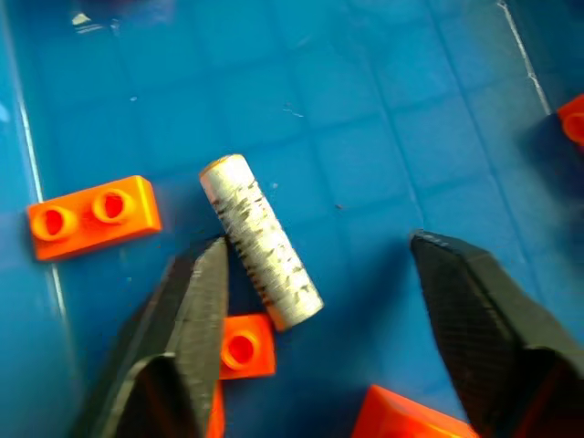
Distance from camera: which is greater, point (451, 307) or point (126, 24)?
=> Point (126, 24)
Could you estimate how far point (360, 75) is from the camera in centimetres?
=> 11.3 cm
Checking: how far is the battery at (260, 241) from my camera right now in centimetres?
=> 9.4 cm
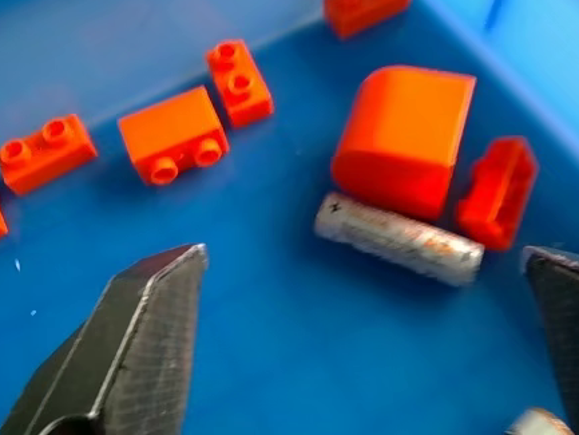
Distance from camera: which is greater, point (230, 222) or the rounded orange brick at (400, 133)?
=> Point (230, 222)
Could you estimate how far point (371, 261) is from the camera in centimetres?
=> 16.8 cm
Checking: how far is point (336, 371) from my camera right now in centimetres?
=> 15.4 cm
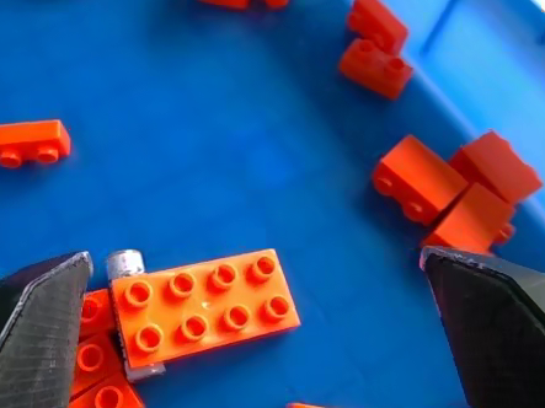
Distance from camera: which is greater, point (246, 81) or point (521, 16)?
=> Point (246, 81)
Could you estimate how far point (244, 386) is from the camera in centimetres?
=> 16.4 cm
Checking: how far is the battery at (126, 263) from my camera right now in centimetres?
=> 16.9 cm
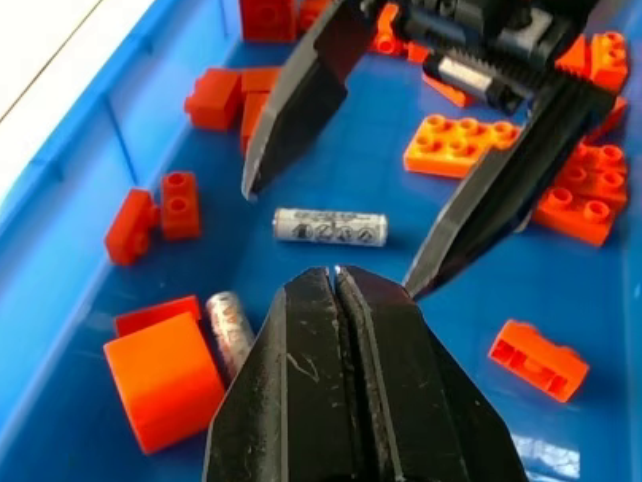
Distance from camera: which is greater, the battery at (328, 226) or point (174, 450)?
=> The battery at (328, 226)
Could you estimate how far point (285, 435) is from the camera in centimetres?
=> 6.0 cm
Checking: how far is point (2, 91) from my camera right now in centimetres?
=> 31.7 cm
